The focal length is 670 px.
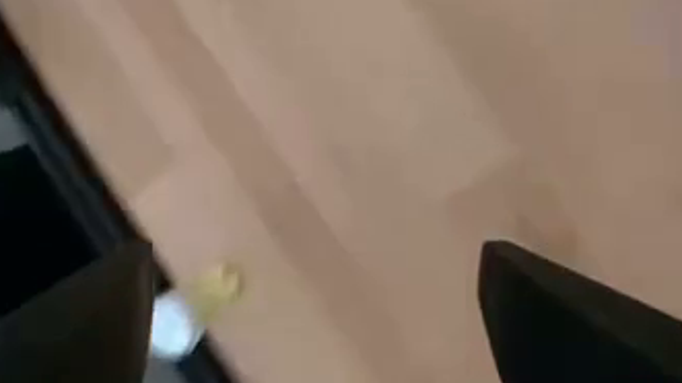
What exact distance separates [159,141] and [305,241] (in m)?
0.094

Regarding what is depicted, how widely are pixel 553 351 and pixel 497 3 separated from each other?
0.226 meters

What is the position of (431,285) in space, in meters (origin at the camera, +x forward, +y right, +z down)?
(0.327, 0.042, 0.044)

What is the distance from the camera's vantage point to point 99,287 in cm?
8.1

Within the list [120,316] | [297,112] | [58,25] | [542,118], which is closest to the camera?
[120,316]

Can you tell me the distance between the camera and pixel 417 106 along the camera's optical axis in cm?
30.8

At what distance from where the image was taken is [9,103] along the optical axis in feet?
1.191

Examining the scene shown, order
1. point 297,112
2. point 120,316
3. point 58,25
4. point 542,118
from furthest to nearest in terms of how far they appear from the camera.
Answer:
point 58,25 > point 297,112 > point 542,118 > point 120,316

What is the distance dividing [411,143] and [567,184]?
2.71 inches

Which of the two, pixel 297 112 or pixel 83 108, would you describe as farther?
pixel 83 108

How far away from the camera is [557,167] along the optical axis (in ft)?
0.982

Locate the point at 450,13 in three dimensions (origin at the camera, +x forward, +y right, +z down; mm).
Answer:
(295, 47, -78)

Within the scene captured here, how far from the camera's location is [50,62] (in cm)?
35.6

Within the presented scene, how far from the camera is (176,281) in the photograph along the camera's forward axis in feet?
1.202

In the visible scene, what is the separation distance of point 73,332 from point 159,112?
0.950ft

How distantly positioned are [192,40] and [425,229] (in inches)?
5.80

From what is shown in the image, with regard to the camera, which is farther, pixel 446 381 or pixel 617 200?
pixel 446 381

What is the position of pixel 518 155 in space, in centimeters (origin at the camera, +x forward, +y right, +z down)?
(30.2, 7.6, -1.6)

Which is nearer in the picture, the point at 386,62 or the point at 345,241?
the point at 386,62

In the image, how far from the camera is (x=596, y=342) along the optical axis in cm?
8.1

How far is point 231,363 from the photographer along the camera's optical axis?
0.369 m

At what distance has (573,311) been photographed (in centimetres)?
8.5

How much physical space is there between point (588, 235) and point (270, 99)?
15.5 centimetres
